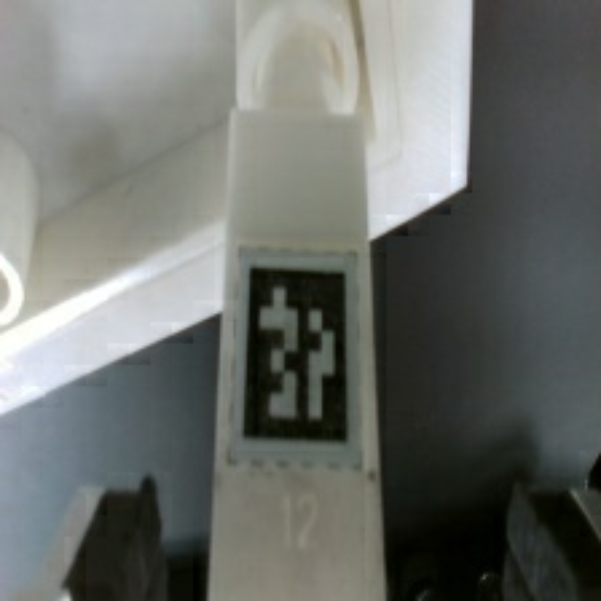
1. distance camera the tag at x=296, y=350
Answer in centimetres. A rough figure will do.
Roughly 9 centimetres from the viewpoint.
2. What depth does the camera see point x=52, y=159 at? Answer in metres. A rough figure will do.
Roughly 0.16 metres.
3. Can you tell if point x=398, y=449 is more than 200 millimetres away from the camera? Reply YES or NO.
YES
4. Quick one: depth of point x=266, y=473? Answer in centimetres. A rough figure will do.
Its depth is about 8 centimetres.
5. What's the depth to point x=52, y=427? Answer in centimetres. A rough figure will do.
Point x=52, y=427 sits about 26 centimetres away.
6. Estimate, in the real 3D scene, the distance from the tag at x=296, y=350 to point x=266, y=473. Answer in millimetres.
Somewhere around 15 millimetres.
